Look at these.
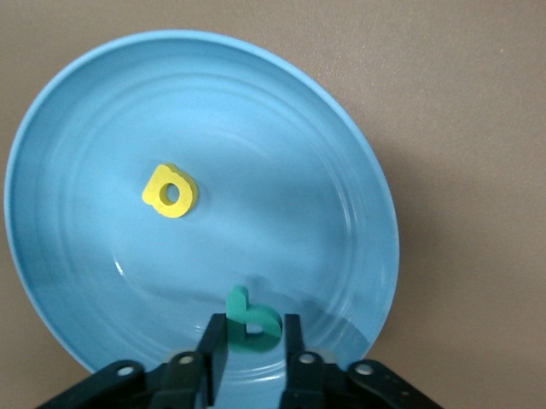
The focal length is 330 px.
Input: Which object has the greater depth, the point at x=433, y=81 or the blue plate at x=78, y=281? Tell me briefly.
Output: Probably the blue plate at x=78, y=281.
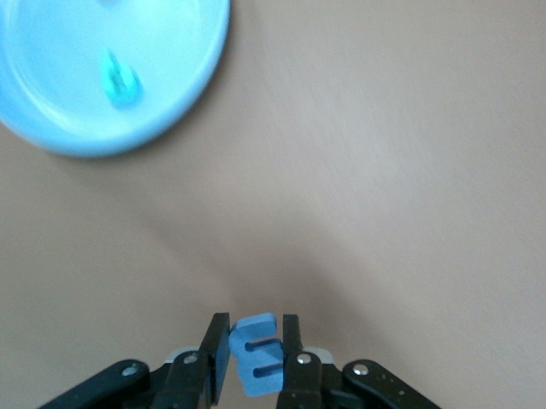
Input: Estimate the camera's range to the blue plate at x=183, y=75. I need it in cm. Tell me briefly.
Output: Around 22.7 centimeters.
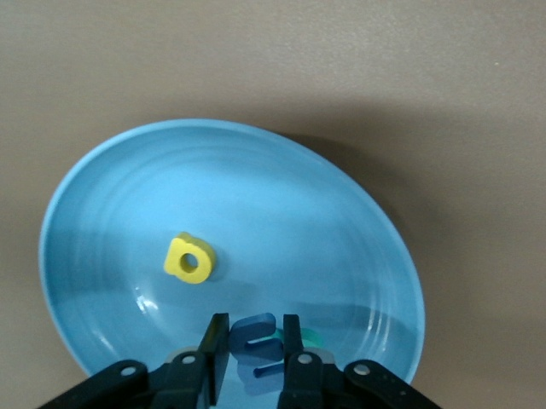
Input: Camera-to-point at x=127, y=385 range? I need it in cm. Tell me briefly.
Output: The point at x=127, y=385 sits about 10.2 centimeters away.
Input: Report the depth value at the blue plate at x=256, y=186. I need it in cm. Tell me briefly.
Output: Roughly 15.9 centimeters.
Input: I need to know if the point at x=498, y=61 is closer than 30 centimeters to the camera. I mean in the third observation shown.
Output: Yes
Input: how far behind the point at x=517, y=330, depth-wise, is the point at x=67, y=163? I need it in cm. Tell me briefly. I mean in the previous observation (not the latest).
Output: The point at x=67, y=163 is 3.4 centimeters farther back.
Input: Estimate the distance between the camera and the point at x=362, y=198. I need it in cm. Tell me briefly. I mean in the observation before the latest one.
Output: The depth is 22.6 centimeters.
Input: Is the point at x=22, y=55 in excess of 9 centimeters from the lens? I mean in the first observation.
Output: Yes
